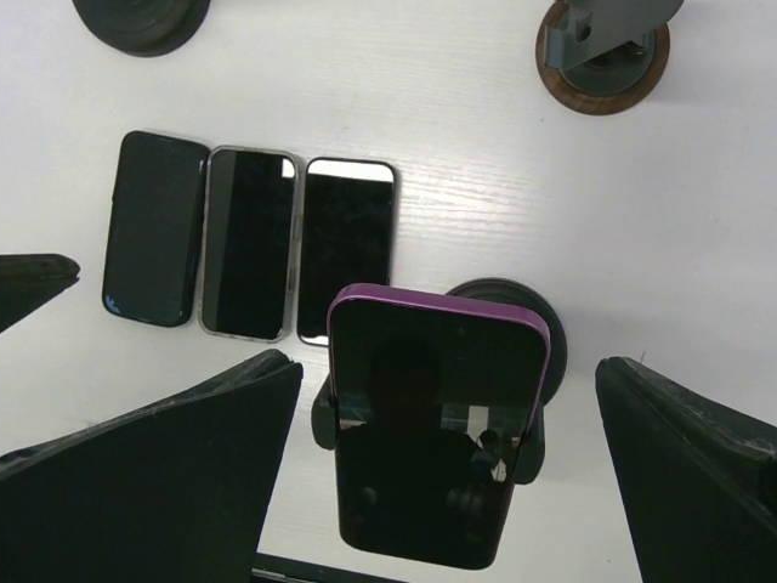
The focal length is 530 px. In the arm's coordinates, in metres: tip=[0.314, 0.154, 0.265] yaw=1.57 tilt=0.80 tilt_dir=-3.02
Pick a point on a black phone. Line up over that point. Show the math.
Black phone: pixel (349, 185)
Going straight down, the gripper lands at: (452, 342)
Offset right in the picture: about -0.108 m
Offset up in the picture: about 0.075 m
Picture right, in the arm's axes = (cos(yaw), sin(yaw)) = (cos(1.57), sin(1.57)) = (0.001, 1.000)
Picture up, in the arm's axes = (-sin(yaw), cos(yaw)) = (-1.000, 0.001)
Move = offset right * picture right + offset up * picture up = -0.108 * (0.001, 1.000) + 0.075 * (-1.000, 0.001) = (-0.075, -0.108) m
Target = tip + move = (0.314, 0.154) + (-0.075, -0.108) = (0.239, 0.046) m
Length of the move = sqrt((-0.075)^2 + (-0.108)^2) = 0.131 m
Lined up before moving (within 0.02 m)? 0.131 >= 0.02, so no
